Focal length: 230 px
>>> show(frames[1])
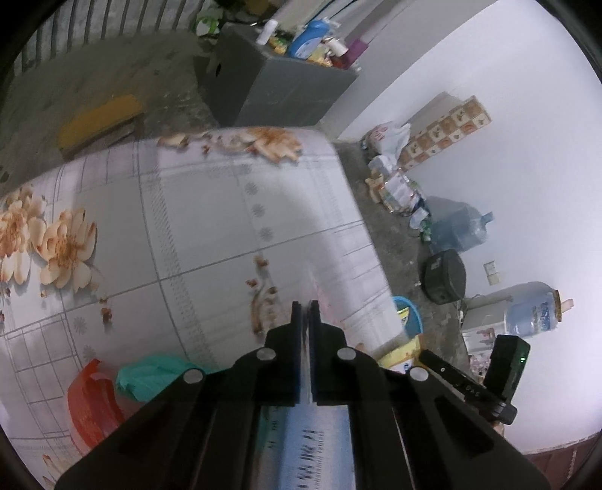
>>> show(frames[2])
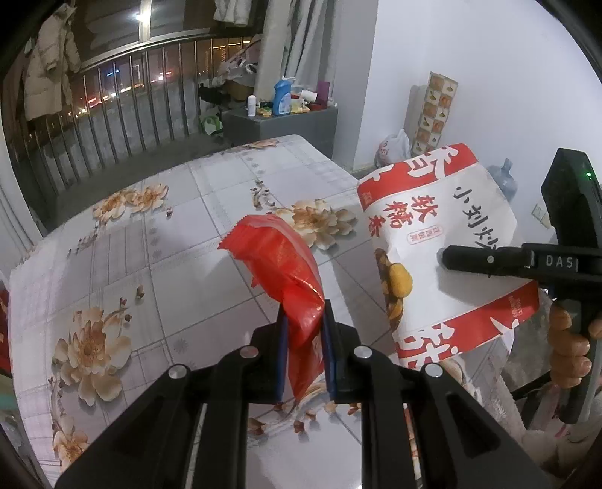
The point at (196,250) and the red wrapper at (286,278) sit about 17.5 centimetres from each other.
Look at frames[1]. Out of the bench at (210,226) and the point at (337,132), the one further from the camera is the point at (337,132).
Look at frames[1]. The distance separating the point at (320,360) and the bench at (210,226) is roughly 15.9 centimetres.
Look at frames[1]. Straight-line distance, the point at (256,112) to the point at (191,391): 93.1 centimetres.
